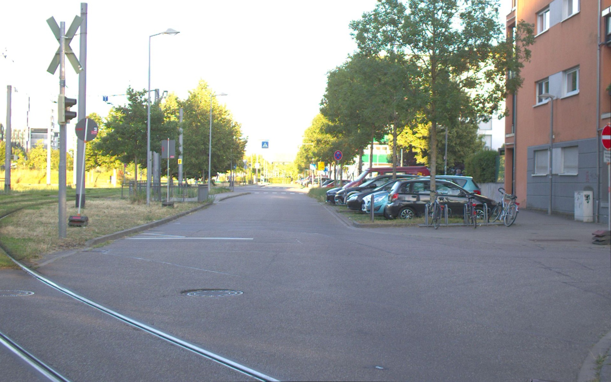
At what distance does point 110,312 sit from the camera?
1182 centimetres

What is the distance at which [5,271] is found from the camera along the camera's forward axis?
1599 centimetres

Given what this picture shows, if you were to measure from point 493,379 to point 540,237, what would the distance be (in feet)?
67.8

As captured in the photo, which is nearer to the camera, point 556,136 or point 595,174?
point 595,174

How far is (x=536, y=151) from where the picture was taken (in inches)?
1811

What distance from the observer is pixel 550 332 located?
11.2 metres

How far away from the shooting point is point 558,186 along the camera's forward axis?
4204cm

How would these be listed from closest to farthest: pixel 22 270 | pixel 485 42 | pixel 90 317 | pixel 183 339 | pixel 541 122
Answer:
1. pixel 183 339
2. pixel 90 317
3. pixel 22 270
4. pixel 485 42
5. pixel 541 122

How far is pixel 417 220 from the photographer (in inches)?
1356

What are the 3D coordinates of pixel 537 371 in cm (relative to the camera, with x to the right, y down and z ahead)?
(193, 151, 901)

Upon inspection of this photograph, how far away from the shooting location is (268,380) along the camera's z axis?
26.5 feet

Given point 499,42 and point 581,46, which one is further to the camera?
point 581,46

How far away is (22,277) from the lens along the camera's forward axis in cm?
1494

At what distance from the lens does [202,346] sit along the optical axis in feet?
31.7

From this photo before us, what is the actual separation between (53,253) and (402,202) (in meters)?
19.8

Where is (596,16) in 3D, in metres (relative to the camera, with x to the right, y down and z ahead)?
(9.96, -5.74, 37.02)

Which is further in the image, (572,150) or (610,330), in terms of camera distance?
(572,150)

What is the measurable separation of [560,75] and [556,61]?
0.92 meters

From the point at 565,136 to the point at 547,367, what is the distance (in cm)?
3305

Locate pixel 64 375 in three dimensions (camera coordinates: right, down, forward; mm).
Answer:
(-1758, 1380, 8031)

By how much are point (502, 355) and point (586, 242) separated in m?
18.6

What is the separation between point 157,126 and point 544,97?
55.9 ft

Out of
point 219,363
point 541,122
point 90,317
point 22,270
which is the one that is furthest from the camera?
point 541,122
